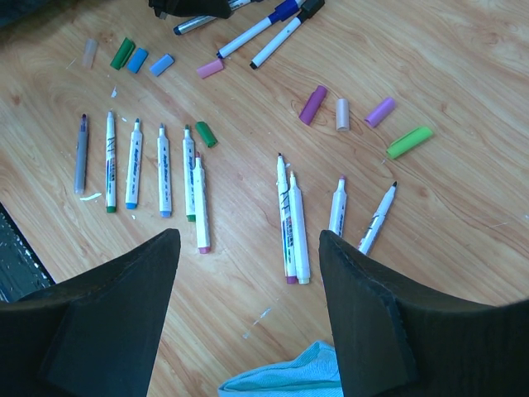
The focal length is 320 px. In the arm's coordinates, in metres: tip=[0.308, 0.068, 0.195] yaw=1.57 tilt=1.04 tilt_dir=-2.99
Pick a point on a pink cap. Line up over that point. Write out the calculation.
Pink cap: pixel (213, 66)
Where the gripper would land: (300, 242)
Gap right in the image ≈ -0.097 m
Gap up in the image ≈ 0.201 m
Image right, in the arm's axes = (cos(yaw), sin(yaw)) = (cos(1.57), sin(1.57)) = (0.001, 1.000)
Image up, in the arm's axes = (-sin(yaw), cos(yaw)) = (-1.000, 0.001)
Move = gap right × image right + gap up × image up = -0.097 × (0.001, 1.000) + 0.201 × (-1.000, 0.001) = (-0.201, -0.097) m
New position = tip + move = (0.308, 0.068) + (-0.201, -0.097) = (0.107, -0.029) m
Distance to move = √((-0.201)² + (-0.097)²) = 0.223 m
Lined up already (within 0.02 m)? 0.223 ≥ 0.02, so no
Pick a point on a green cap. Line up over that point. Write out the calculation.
Green cap: pixel (419, 134)
Where the gripper would land: (300, 242)
Gap right in the image ≈ 0.113 m
Gap up in the image ≈ 0.098 m
Image right, in the arm's axes = (cos(yaw), sin(yaw)) = (cos(1.57), sin(1.57)) = (0.001, 1.000)
Image up, in the arm's axes = (-sin(yaw), cos(yaw)) = (-1.000, 0.001)
Move = gap right × image right + gap up × image up = 0.113 × (0.001, 1.000) + 0.098 × (-1.000, 0.001) = (-0.098, 0.113) m
New position = tip + move = (0.308, 0.068) + (-0.098, 0.113) = (0.210, 0.181) m
Distance to move = √((-0.098)² + 0.113²) = 0.150 m
Lined up already (within 0.02 m)? 0.150 ≥ 0.02, so no
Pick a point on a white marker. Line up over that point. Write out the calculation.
White marker: pixel (135, 155)
Where the gripper would land: (300, 242)
Gap right in the image ≈ -0.197 m
Gap up in the image ≈ 0.104 m
Image right, in the arm's axes = (cos(yaw), sin(yaw)) = (cos(1.57), sin(1.57)) = (0.001, 1.000)
Image up, in the arm's axes = (-sin(yaw), cos(yaw)) = (-1.000, 0.001)
Move = gap right × image right + gap up × image up = -0.197 × (0.001, 1.000) + 0.104 × (-1.000, 0.001) = (-0.104, -0.197) m
New position = tip + move = (0.308, 0.068) + (-0.104, -0.197) = (0.204, -0.129) m
Distance to move = √((-0.104)² + (-0.197)²) = 0.223 m
Lined up already (within 0.02 m)? 0.223 ≥ 0.02, so no
